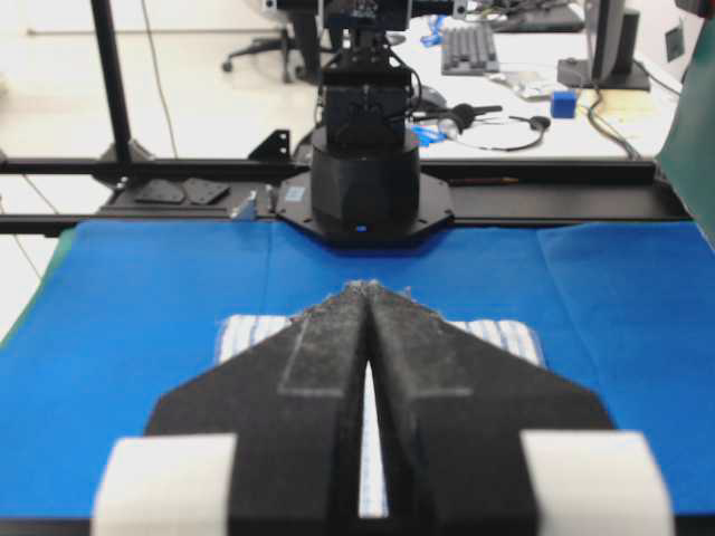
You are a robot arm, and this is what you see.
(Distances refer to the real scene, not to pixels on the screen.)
Kindly provide the distance between the spot at pixel (260, 238) and the spot at pixel (585, 294). Tell me briefly.
I get 35.0 cm.
Estimate how far from the lens the spot at pixel (264, 260) is. Tell me briefly.
It's 76.6 cm away.
Give me the range from the camera to the spot at pixel (285, 219). Tell me briefly.
81.2 cm, roughly.
